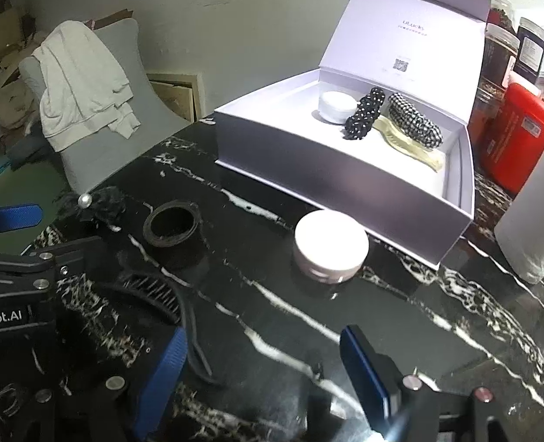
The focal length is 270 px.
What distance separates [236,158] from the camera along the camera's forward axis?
242 millimetres

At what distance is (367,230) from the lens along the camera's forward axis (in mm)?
204

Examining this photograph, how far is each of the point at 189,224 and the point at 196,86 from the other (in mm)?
832

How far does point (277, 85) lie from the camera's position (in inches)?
11.02

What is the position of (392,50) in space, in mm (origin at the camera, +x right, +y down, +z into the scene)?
(171, -250, 301)

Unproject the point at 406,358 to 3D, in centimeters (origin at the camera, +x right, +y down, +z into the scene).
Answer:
(8.6, 8.3, 13.6)

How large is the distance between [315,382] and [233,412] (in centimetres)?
4.8

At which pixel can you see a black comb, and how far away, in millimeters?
(160,291), 143 millimeters

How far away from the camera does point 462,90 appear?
0.870ft

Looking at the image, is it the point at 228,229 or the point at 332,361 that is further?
the point at 228,229

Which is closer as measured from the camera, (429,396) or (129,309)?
(429,396)

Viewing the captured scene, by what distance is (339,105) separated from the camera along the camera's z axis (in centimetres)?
30.6

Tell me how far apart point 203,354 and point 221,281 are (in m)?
0.050

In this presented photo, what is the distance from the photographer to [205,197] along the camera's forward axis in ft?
0.743

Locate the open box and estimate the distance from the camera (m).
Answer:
(335, 182), 0.198 m

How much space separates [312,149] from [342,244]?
0.240 ft

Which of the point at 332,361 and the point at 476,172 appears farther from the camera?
the point at 476,172

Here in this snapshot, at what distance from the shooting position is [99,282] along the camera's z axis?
0.164 m

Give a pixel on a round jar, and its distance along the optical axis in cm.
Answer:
(330, 245), 16.7 cm

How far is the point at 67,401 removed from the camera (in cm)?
5.2
